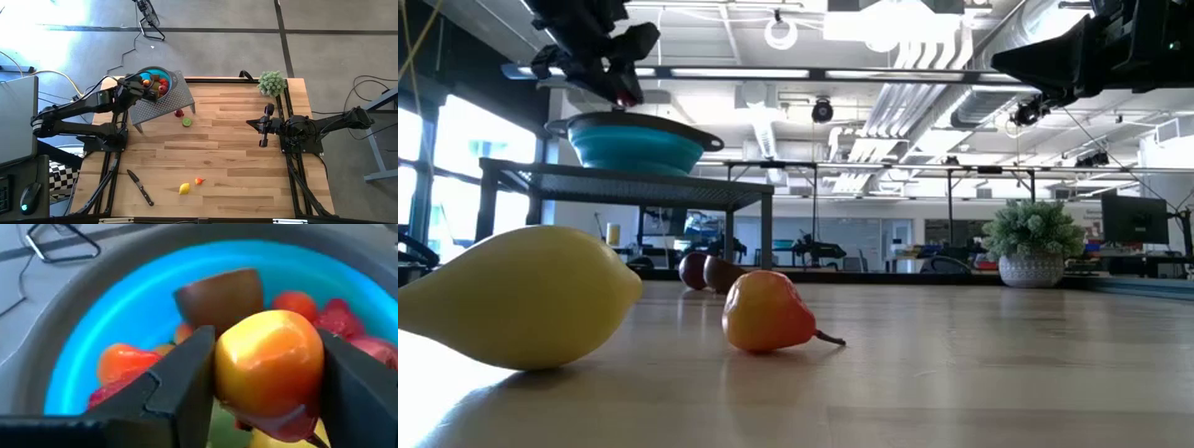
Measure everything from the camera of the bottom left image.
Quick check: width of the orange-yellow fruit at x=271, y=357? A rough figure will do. About 27 mm.
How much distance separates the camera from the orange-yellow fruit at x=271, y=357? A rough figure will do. About 83 mm.
